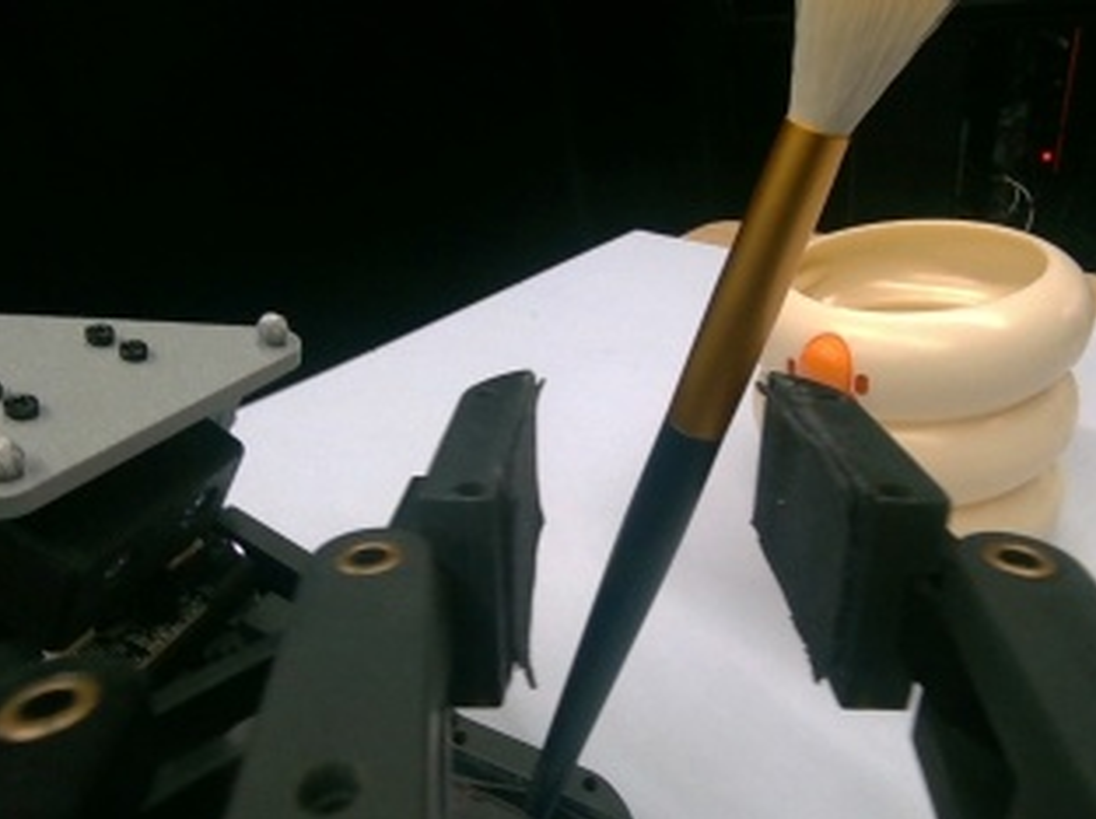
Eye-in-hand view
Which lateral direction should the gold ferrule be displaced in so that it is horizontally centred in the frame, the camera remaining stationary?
left
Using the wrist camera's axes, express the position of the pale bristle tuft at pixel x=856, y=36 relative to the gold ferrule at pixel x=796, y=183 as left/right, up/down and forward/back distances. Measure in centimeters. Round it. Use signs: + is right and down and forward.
[0, -1, -1]
